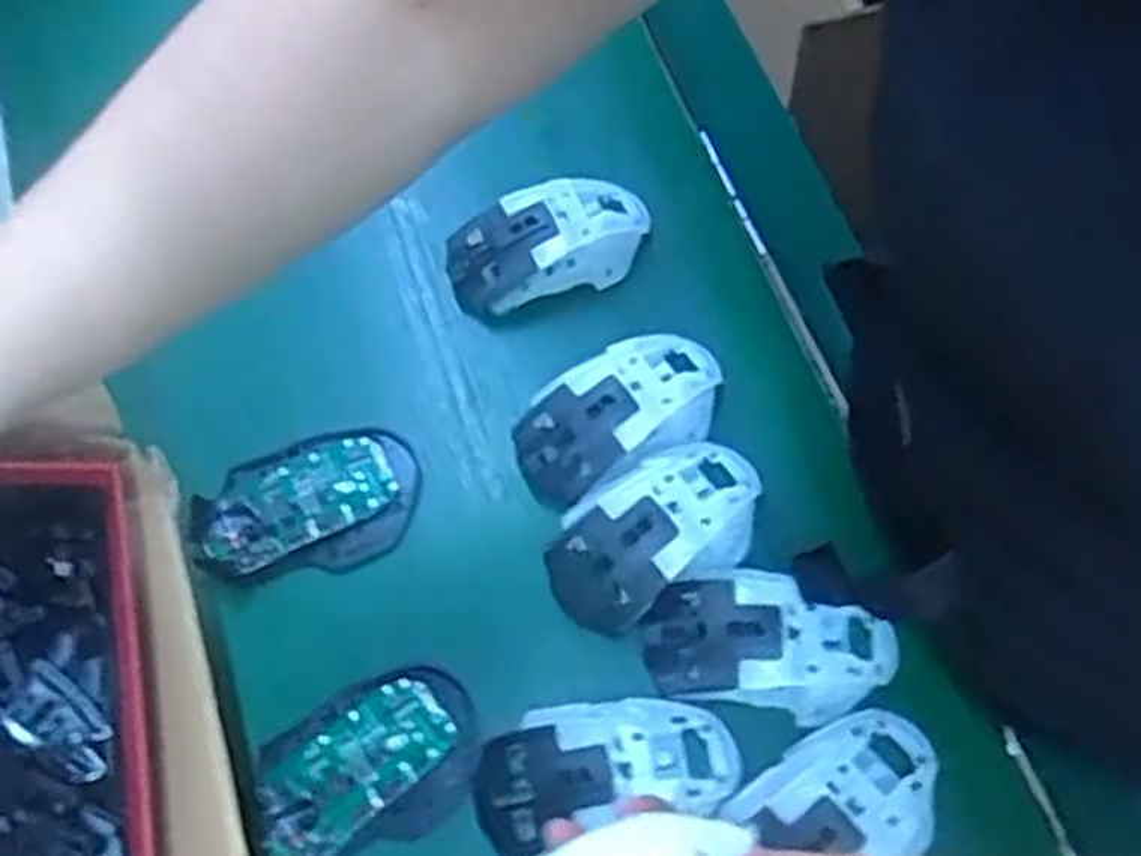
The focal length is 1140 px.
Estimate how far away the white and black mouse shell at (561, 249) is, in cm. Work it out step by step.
Endpoints: (447, 275), (651, 216)
Actual size ≈ 11.8 cm
Size in pixels = √((651 - 447)² + (275 - 216)²) = 212 px
Depth = focal length · actual size / size in pixels = 1140 · 11.8 / 212 = 63.5 cm
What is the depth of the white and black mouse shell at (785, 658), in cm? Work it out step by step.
Endpoints: (644, 617), (895, 674)
Actual size ≈ 11.9 cm
Size in pixels = √((895 - 644)² + (674 - 617)²) = 257 px
Depth = focal length · actual size / size in pixels = 1140 · 11.9 / 257 = 52.8 cm
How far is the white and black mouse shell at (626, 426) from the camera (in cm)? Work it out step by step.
Endpoints: (518, 467), (719, 364)
Actual size ≈ 11.6 cm
Size in pixels = √((719 - 518)² + (467 - 364)²) = 226 px
Depth = focal length · actual size / size in pixels = 1140 · 11.6 / 226 = 58.5 cm
